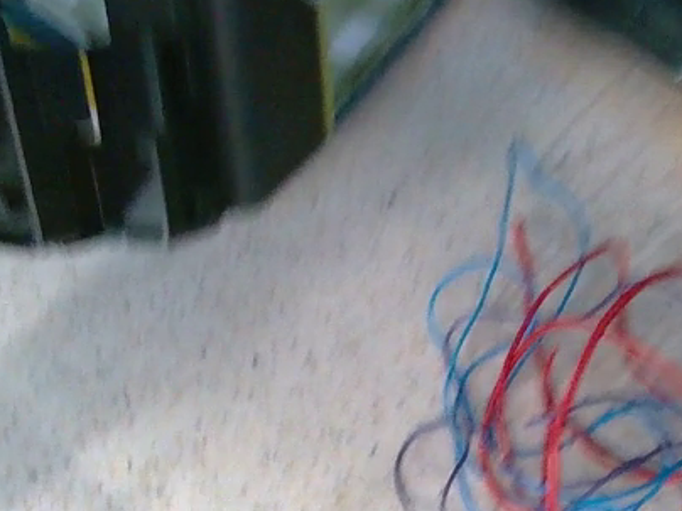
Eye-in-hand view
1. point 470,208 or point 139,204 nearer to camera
point 139,204
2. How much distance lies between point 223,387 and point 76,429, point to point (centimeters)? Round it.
8
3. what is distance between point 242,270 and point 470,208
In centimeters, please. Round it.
12
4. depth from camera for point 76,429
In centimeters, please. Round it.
33
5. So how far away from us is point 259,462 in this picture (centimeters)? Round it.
30
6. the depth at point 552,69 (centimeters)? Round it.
34
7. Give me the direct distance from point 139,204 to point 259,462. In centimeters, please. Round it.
18
